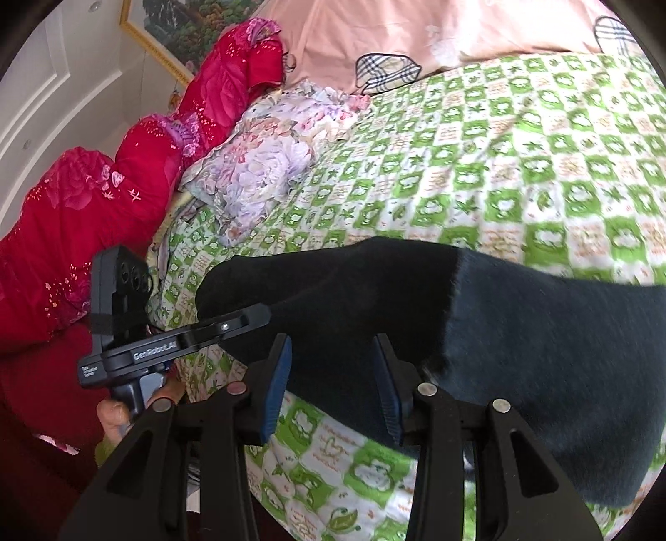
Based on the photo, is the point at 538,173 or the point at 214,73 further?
the point at 214,73

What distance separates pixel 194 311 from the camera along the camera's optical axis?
46.0cm

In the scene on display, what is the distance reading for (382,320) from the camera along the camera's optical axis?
18.3cm

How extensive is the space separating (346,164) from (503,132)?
265 mm

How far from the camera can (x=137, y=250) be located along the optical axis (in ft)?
1.311

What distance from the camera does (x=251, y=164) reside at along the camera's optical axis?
1.642 feet

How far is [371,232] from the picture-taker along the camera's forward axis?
290 millimetres

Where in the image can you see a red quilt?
[104,187]

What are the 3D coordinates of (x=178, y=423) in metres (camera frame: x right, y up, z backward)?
(-0.049, -0.049, -0.062)

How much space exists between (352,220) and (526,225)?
0.690 feet

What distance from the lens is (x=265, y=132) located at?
510 mm

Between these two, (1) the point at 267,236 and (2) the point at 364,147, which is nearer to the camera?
(2) the point at 364,147

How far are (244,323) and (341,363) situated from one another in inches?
3.20

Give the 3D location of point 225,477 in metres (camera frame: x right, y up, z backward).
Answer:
(-0.024, -0.048, -0.042)

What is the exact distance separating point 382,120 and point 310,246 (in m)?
0.305

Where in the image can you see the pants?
[541,354]

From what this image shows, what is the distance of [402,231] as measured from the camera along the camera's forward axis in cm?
25.9

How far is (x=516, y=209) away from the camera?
0.182 meters

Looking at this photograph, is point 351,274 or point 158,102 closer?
point 351,274
